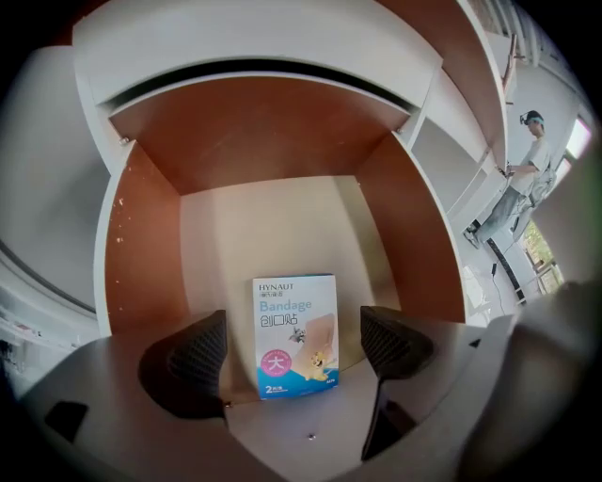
the point at 297,159 z-depth - 0.160 meters
the point at 356,355/the point at 183,173 closer to camera - the point at 183,173
Euclidean the point at 356,355–the point at 183,173 - 0.304 meters
the point at 245,317 camera depth - 0.138 meters
the point at 297,159 to the point at 334,120 straight line - 0.063 meters
farthest of the point at 266,313 and the point at 331,236 - the point at 331,236
